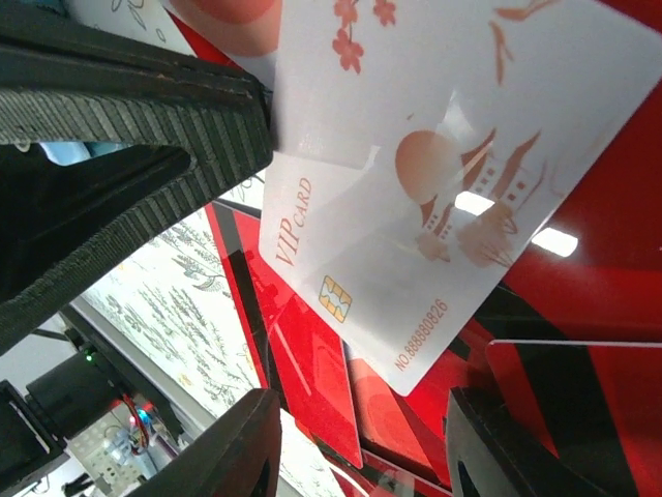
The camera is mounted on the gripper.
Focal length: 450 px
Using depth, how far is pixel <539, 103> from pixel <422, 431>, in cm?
~8.7 centimeters
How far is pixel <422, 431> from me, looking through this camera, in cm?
~11.1 centimeters
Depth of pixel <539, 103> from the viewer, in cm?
~5.1 centimeters
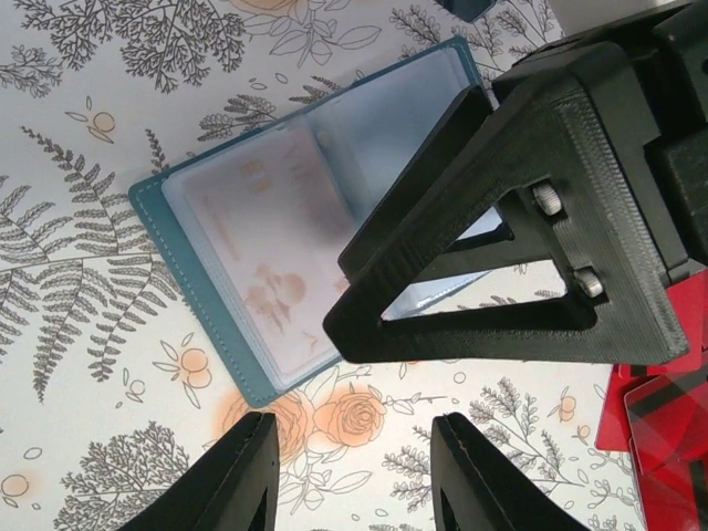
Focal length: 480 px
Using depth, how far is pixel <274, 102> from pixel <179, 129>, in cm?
~4.0 centimeters
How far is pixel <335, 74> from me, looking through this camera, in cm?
~20.4 centimeters
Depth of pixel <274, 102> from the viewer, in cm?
~19.8 centimeters
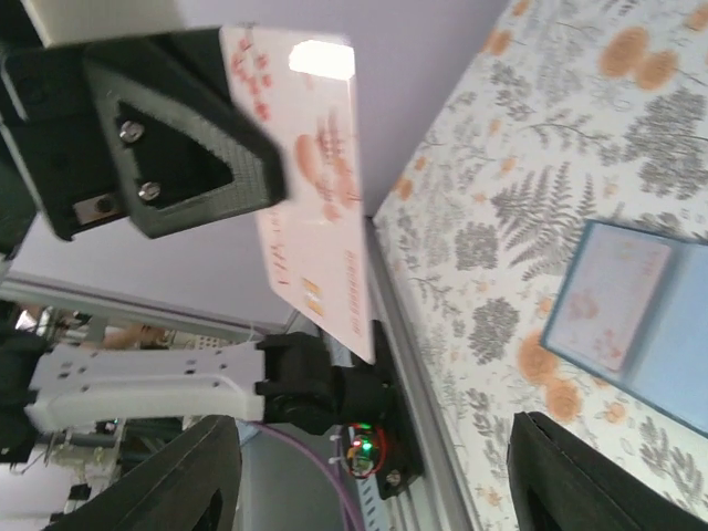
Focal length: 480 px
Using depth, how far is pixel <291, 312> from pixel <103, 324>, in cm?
~36.8 centimeters
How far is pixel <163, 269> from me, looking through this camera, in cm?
~74.6 centimeters
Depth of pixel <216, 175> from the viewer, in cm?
~17.1 centimeters
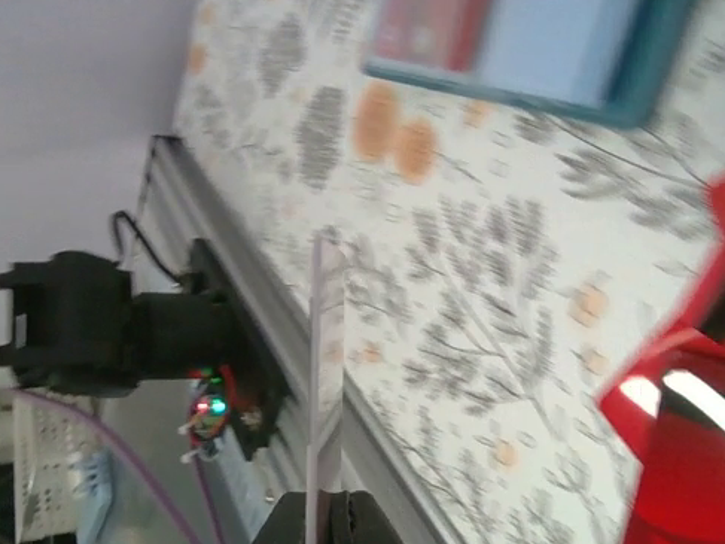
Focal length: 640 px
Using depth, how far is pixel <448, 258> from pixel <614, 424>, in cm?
~10.1 centimeters
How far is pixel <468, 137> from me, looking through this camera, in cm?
~27.5 centimeters
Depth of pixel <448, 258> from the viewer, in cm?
~28.0 centimeters
